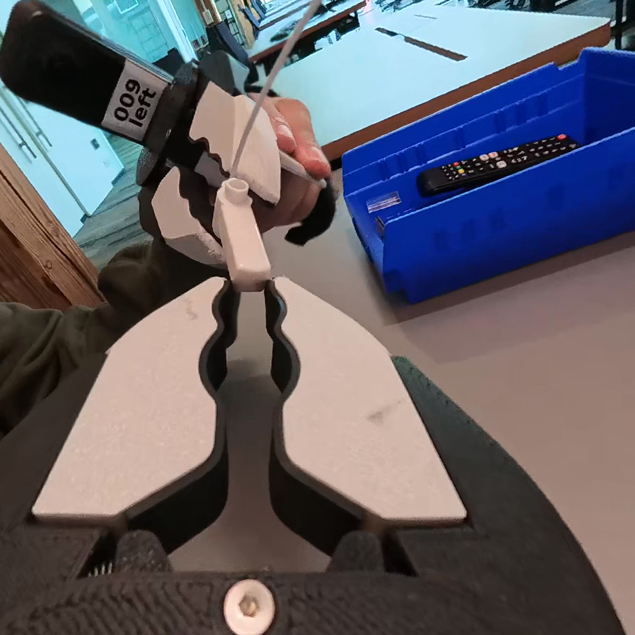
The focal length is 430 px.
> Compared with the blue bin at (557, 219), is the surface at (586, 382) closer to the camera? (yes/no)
yes
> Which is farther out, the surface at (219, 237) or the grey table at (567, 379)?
The grey table at (567, 379), it's more distant.
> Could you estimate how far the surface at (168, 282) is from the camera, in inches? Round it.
It's about 14 in away.
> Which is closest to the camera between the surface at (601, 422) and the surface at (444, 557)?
The surface at (444, 557) is closer to the camera.
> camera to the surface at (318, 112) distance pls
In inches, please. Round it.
I'd estimate 39 in.
